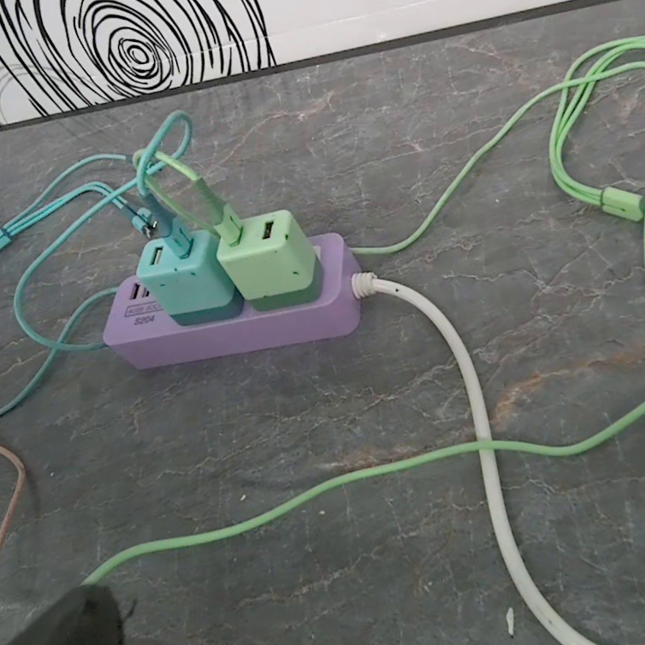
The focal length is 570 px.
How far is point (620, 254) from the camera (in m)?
0.31
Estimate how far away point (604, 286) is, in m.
0.30
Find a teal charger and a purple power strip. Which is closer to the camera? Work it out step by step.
Teal charger: at (190, 281), depth ≈ 30.1 cm
Purple power strip: at (144, 335), depth ≈ 34.4 cm
Compare the depths: 30.1 < 34.4
Closer to the camera: teal charger
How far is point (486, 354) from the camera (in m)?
0.30
